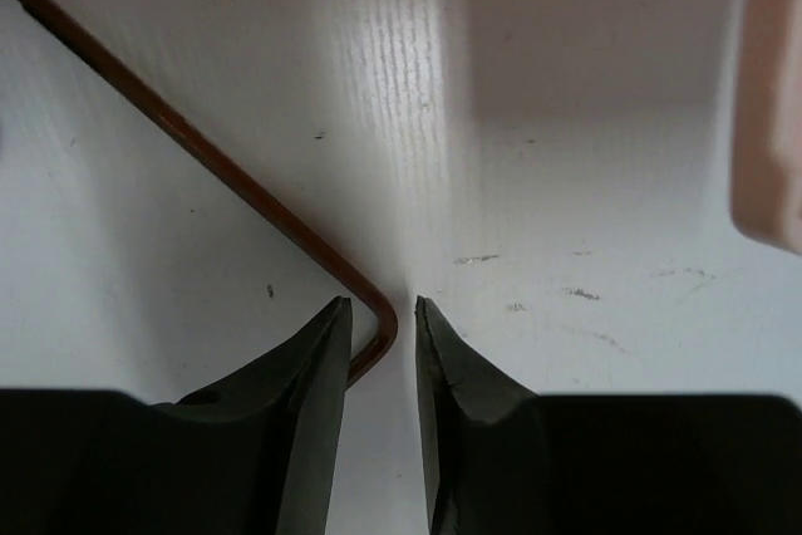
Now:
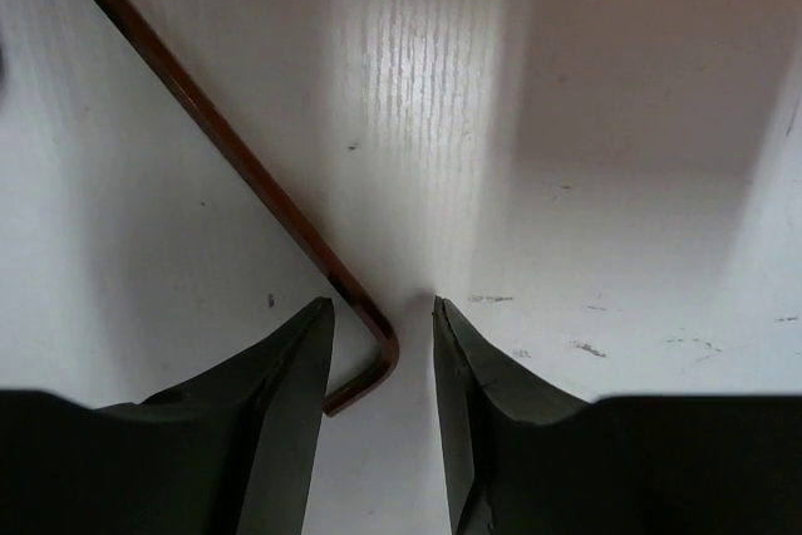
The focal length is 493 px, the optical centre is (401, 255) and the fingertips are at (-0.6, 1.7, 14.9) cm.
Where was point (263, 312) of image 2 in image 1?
[265, 302]
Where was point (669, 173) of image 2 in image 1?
[631, 113]
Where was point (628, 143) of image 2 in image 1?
[584, 90]
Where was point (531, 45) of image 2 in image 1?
[471, 11]
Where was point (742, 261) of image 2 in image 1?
[721, 187]
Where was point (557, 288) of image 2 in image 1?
[540, 239]
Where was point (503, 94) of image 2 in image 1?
[453, 63]
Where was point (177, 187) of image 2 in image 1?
[166, 199]
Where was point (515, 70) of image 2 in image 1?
[460, 38]
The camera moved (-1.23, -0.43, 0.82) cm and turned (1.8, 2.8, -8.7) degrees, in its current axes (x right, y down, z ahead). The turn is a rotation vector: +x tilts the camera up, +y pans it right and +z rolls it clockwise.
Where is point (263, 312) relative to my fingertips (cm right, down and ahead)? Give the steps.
Match in image 1: (265, 302)
Lens distortion: small
With the camera's turn undone = (265, 302) rotated by (-1.8, -2.8, 8.7) degrees = (231, 295)
Parallax in x = 231 - 263 = -32 px
Pixels from centre = 231 - 401 = -170 px
Depth = (focal length * move right - pixels from centre * move ahead) / parallax = (493 * (-1.23) - (-170) * 0.82) / (-32) = (-606.39 - (-139.4)) / (-32) = -466.99 / (-32) = 14.6 cm
Right of the camera = (x - centre x) * depth / focal length = (263 - 401) * 14.6 / 493 = -4.1 cm
Down from the camera = (y - centre y) * depth / focal length = (312 - 255) * 14.6 / 493 = 1.7 cm
Offset = (right, down, depth) - fingertips = (-4.1, 1.7, 14.6) - (-0.6, 1.7, 14.9) = (-3.5, 0.0, -0.3) cm
Between the fingers? maybe
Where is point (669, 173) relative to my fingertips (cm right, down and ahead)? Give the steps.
Match in image 1: (631, 113)
Lens distortion: small
With the camera's turn undone = (631, 113) rotated by (-1.8, -2.8, 8.7) degrees = (618, 166)
Parallax in x = 618 - 669 = -51 px
Pixels from centre = 618 - 401 = 217 px
Depth = (focal length * move right - pixels from centre * move ahead) / parallax = (493 * (-1.23) - 217 * 0.82) / (-51) = (-606.39 - 177.94) / (-51) = -784.33 / (-51) = 15.4 cm
Right of the camera = (x - centre x) * depth / focal length = (669 - 401) * 15.4 / 493 = 8.4 cm
Down from the camera = (y - centre y) * depth / focal length = (173 - 255) * 15.4 / 493 = -2.6 cm
Offset = (right, down, depth) - fingertips = (8.4, -2.6, 15.4) - (-0.6, 1.7, 14.9) = (9.0, -4.3, 0.5) cm
Between the fingers? no
